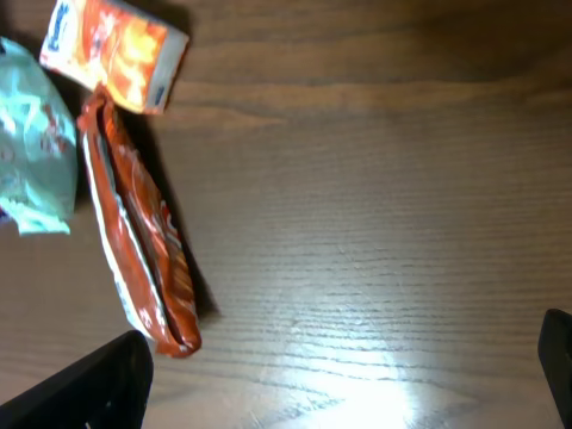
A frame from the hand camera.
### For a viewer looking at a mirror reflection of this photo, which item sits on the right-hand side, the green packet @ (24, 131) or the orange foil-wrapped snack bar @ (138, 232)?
the green packet

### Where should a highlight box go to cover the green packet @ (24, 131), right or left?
left

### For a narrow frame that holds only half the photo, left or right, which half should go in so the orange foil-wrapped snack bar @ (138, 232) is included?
left

